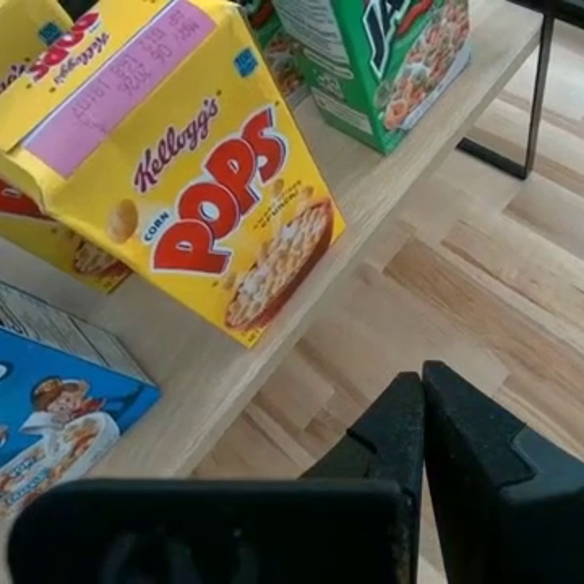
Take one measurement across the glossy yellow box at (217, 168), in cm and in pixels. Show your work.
Physical size ≈ 12.5 cm
Endpoints: (56, 43), (323, 251)
Size in pixels = sqrt((323 - 56)^2 + (251 - 43)^2) = 338 px
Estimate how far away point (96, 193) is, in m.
0.134
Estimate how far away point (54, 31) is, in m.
0.172
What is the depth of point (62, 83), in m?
0.129
